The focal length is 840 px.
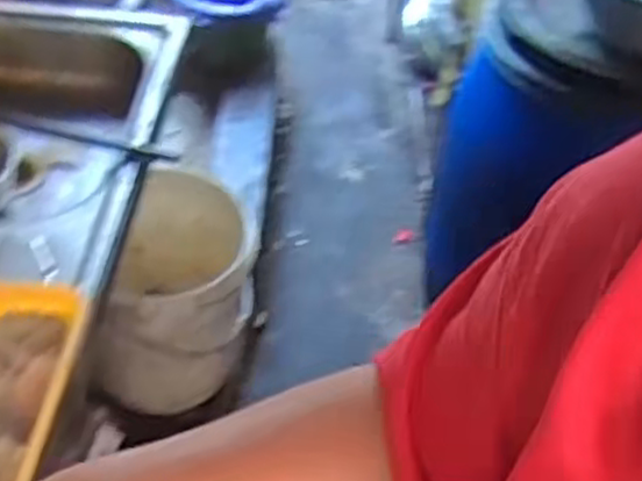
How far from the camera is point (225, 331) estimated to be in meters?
1.421

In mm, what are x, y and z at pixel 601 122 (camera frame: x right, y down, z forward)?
(422, -179, 1279)

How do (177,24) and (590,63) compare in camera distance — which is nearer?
(590,63)

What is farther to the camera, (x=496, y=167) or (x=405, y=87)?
(x=405, y=87)

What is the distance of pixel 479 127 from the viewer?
1.286 metres

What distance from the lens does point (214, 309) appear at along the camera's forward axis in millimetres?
1360

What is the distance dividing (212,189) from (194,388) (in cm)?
35.9

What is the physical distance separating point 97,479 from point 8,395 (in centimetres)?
39.8

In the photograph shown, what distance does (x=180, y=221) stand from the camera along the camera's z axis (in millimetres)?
1441

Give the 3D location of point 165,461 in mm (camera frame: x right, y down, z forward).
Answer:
(-74, 105, 402)

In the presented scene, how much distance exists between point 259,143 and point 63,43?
0.727 m

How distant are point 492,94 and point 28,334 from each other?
29.04 inches

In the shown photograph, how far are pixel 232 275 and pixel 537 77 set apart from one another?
556 millimetres

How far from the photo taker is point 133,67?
1282 mm

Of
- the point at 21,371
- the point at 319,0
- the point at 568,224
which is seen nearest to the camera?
the point at 568,224

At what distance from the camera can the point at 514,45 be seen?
1.192 meters

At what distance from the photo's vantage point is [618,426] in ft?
0.814

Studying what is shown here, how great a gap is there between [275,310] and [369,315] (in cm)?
20.4

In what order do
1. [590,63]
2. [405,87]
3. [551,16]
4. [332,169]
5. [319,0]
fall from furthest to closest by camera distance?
[319,0] > [405,87] > [332,169] > [551,16] > [590,63]

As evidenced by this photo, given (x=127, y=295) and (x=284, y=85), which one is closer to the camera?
(x=127, y=295)

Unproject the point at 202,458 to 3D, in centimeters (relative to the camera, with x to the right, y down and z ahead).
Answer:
(-5.7, 10.4, 40.6)

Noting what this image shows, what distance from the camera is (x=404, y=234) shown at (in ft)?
6.440

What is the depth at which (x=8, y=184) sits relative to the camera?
111.2 centimetres
